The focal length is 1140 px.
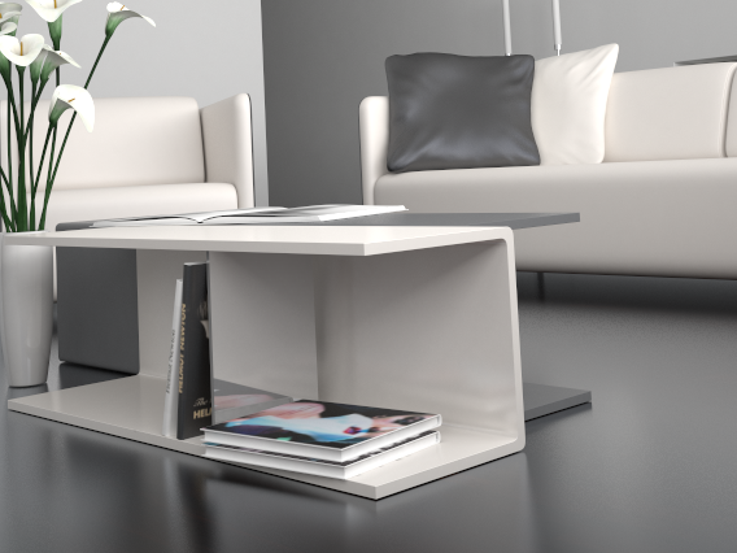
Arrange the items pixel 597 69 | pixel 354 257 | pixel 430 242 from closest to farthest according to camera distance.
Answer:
1. pixel 430 242
2. pixel 354 257
3. pixel 597 69

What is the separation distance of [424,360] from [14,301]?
99 centimetres

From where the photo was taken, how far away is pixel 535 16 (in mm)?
6534

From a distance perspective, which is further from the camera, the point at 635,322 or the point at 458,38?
the point at 458,38

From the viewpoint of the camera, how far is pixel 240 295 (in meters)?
1.80

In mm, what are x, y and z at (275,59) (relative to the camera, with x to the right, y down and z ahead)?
(-696, -1609, 8421)

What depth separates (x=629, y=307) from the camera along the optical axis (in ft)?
10.2

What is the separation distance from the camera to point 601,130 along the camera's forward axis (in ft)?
13.0

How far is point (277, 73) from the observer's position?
843 cm

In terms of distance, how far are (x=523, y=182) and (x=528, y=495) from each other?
218cm

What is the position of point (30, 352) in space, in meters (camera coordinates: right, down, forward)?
(-0.68, 0.15, 2.39)

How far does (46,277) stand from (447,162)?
6.24 ft

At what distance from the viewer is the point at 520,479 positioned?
1.54 meters

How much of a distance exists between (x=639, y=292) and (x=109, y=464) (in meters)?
2.06

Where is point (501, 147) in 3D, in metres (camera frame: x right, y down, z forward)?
(0.47, -0.45, 3.99)

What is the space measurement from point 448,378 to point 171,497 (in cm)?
45

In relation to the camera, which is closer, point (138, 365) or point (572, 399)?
point (572, 399)

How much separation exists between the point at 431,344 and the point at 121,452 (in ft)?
1.62

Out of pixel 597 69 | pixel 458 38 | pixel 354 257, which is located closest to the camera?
pixel 354 257

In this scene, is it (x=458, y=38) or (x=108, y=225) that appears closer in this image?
(x=108, y=225)

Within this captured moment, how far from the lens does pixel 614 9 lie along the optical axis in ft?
20.1

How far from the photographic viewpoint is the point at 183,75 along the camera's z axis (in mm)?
5894

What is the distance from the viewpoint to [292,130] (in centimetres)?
834
